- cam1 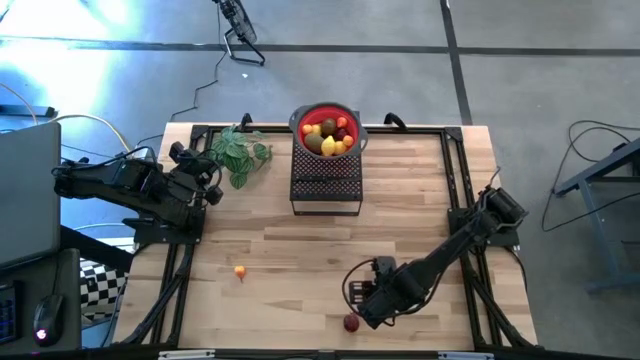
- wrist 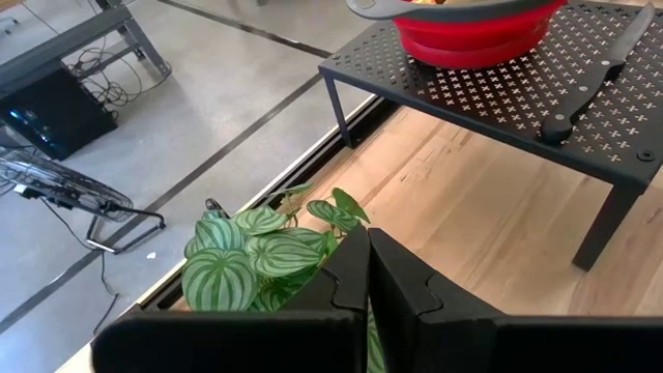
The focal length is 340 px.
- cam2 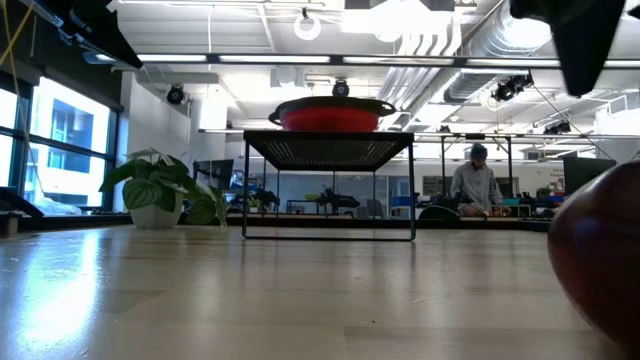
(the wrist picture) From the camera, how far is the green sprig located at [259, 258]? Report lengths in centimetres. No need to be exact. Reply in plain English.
Roughly 24 cm from the viewpoint.

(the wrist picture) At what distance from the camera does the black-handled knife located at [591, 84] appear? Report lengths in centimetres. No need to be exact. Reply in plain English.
It's roughly 26 cm from the lens.

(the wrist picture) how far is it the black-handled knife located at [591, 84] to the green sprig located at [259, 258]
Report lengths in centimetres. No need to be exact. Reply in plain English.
My estimate is 29 cm.

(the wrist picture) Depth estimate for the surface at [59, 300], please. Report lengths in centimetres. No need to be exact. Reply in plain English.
That's 156 cm.

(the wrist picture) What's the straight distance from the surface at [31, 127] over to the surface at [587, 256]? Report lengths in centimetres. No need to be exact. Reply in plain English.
It's about 291 cm.

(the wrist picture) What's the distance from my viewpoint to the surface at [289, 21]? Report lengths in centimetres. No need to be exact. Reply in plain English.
Estimated at 290 cm.

